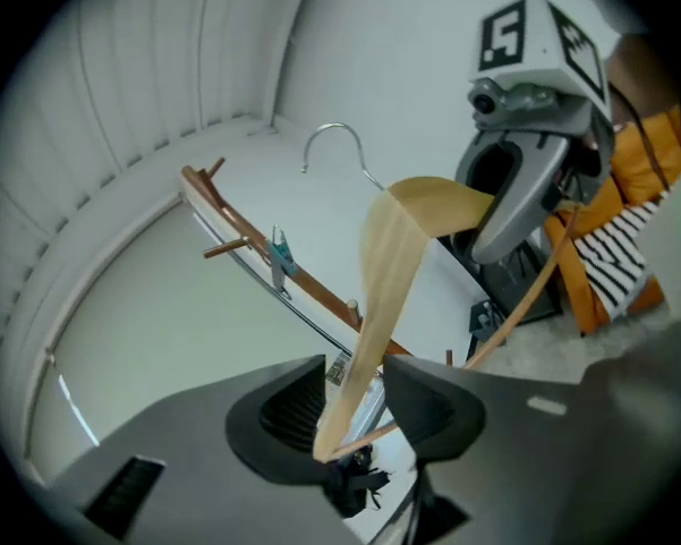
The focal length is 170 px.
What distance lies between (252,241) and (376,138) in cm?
123.8

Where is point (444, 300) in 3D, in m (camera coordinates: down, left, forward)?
(0.222, -0.806, 1.184)

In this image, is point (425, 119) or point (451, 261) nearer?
point (425, 119)

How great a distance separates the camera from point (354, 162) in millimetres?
1263

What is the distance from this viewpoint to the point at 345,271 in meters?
1.012

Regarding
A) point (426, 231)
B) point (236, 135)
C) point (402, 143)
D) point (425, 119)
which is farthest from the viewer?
point (236, 135)

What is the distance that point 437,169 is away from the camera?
0.960 m

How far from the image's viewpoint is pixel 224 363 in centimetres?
78.0

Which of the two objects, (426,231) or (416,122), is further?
(416,122)

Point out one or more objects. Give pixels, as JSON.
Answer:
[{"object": "metal hook", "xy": [335, 125]}, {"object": "hanger", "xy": [394, 255]}, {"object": "blue clip", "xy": [281, 255]}]

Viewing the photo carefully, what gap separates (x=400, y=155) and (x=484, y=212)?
1275 millimetres

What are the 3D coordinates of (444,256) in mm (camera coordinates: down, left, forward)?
(-133, -862, 1272)

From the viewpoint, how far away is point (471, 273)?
0.876 m

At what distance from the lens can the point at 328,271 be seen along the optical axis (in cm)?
97.6

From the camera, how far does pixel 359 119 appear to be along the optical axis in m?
1.001

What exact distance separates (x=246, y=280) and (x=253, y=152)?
41.55 inches

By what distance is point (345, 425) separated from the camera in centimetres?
11.7

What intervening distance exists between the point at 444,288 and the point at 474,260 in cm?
136.4
